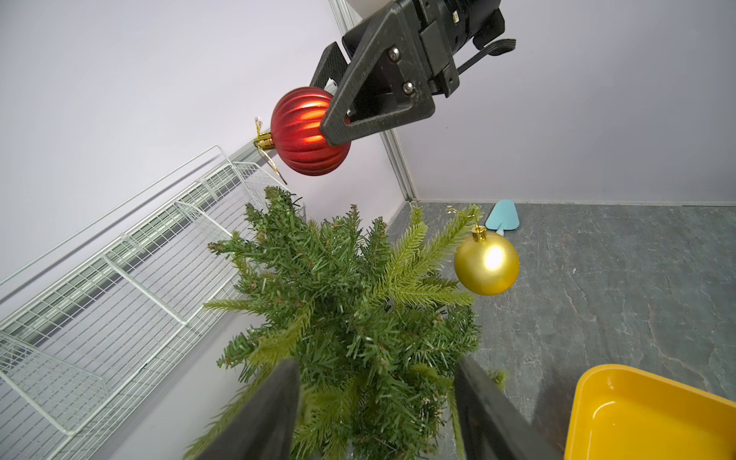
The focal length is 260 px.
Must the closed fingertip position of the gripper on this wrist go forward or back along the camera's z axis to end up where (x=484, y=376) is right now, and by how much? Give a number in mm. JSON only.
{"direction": "back", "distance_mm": 22}

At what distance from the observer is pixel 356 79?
0.510 feet

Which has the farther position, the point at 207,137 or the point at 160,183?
the point at 207,137

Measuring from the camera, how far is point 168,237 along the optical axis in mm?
419

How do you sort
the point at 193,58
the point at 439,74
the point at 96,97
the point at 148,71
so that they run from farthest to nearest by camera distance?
the point at 193,58
the point at 148,71
the point at 96,97
the point at 439,74

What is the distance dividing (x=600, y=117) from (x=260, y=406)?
0.676 m

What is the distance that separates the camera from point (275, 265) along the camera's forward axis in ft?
0.701

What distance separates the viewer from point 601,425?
32.2 centimetres

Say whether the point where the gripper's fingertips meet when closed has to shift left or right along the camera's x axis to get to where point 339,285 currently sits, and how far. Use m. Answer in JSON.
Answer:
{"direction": "left", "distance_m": 0.030}

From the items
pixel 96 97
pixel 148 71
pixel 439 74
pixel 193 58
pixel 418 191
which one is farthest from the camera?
pixel 418 191

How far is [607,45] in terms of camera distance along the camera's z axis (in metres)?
0.437

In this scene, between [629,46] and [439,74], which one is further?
[629,46]

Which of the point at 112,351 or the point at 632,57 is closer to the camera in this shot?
the point at 112,351

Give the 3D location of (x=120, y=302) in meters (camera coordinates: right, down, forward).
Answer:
(-0.376, 0.107, 0.387)

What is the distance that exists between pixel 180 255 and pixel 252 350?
32.6 cm

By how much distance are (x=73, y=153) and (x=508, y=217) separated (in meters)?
0.773

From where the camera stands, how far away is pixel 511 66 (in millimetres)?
531

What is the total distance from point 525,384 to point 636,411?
11.8 centimetres

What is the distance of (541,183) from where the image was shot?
2.043ft

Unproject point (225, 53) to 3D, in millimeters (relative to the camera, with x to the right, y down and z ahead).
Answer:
(-260, -288, 459)

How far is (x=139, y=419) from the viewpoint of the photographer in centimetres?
41.1

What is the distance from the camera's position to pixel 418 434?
0.186 metres

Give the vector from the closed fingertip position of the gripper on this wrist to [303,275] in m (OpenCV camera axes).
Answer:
(-0.058, -0.011, 0.128)

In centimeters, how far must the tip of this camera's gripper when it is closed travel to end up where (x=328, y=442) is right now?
19.8

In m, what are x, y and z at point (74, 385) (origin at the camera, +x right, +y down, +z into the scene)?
(-0.410, 0.205, 0.356)

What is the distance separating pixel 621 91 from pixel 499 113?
0.203 m

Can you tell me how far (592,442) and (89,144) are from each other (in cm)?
73.3
